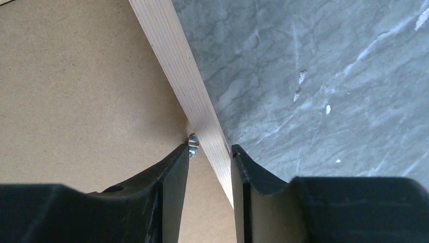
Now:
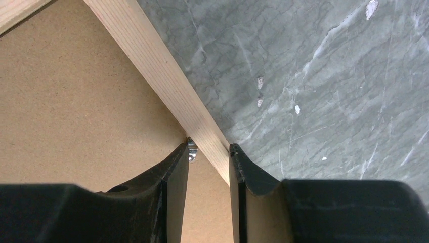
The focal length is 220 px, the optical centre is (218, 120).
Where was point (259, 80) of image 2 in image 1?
[302, 75]
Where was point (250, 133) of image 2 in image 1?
[278, 127]
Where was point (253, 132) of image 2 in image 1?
[281, 126]
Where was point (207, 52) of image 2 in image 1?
[261, 37]
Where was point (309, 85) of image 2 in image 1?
[345, 87]
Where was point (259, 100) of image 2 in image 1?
[296, 95]
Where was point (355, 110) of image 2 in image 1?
[379, 117]
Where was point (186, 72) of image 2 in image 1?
[235, 55]
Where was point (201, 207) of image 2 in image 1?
[214, 195]
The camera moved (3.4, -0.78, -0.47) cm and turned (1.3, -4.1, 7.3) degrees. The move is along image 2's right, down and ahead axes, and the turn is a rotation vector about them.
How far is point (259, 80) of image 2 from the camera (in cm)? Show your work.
Match in image 1: (302, 75)
Lens distortion: small
With the camera's turn undone = (302, 75) rotated by (-1.3, 4.1, -7.3) degrees = (314, 67)
Disparity in x = 314 - 259 = 55 px
Pixels from centre = 314 - 218 = 96 px
Depth = (focal length * move right - pixels from centre * move ahead) / disparity = (220 * 3.4 - 96 * (-0.47)) / 55 = (748 - (-45.12)) / 55 = 793.12 / 55 = 14.4 cm
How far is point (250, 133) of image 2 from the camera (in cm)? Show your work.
Match in image 1: (278, 127)
Lens distortion: small
With the camera's turn undone = (278, 127) rotated by (-1.3, 4.1, -7.3) degrees = (296, 123)
Disparity in x = 296 - 250 = 46 px
Pixels from centre = 296 - 218 = 78 px
Depth = (focal length * move right - pixels from centre * move ahead) / disparity = (220 * 3.4 - 78 * (-0.47)) / 46 = (748 - (-36.66)) / 46 = 784.66 / 46 = 17.1 cm
